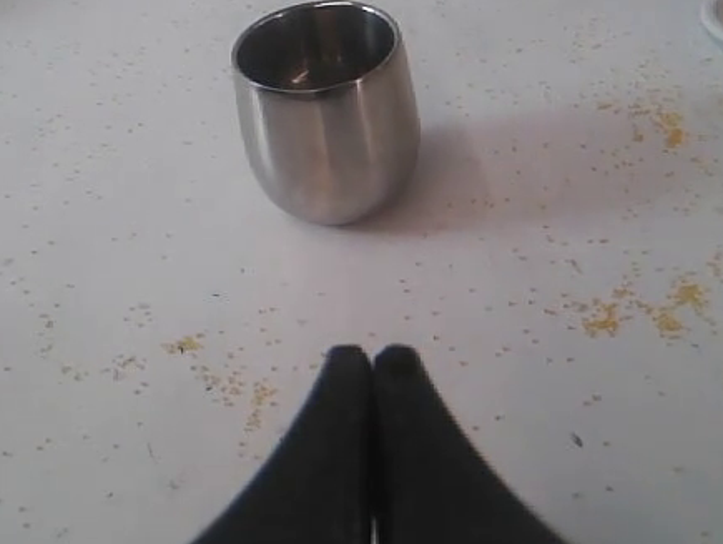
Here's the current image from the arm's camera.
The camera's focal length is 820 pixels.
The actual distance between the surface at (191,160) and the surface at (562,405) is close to 21.2 centimeters.
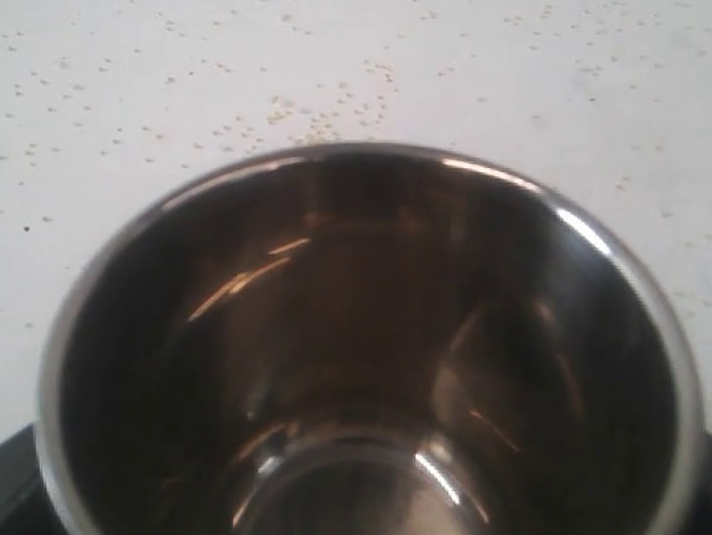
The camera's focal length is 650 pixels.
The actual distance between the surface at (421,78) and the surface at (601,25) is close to 8.1 centimeters.
